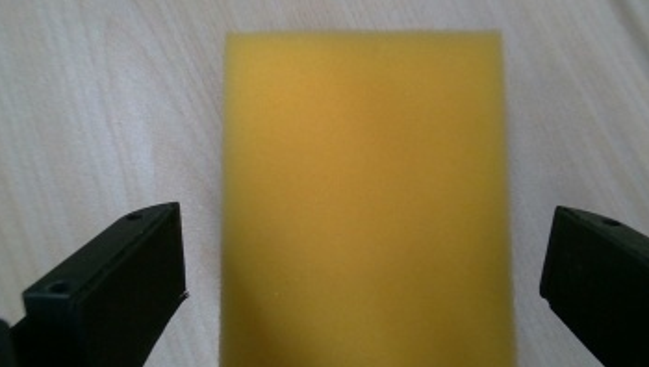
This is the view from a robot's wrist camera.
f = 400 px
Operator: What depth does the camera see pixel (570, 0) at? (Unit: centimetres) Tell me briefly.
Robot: Around 13.1 cm.
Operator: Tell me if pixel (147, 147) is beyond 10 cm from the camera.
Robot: yep
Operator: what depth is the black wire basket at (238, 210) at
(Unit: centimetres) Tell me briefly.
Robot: I don't see the black wire basket anywhere in the frame.
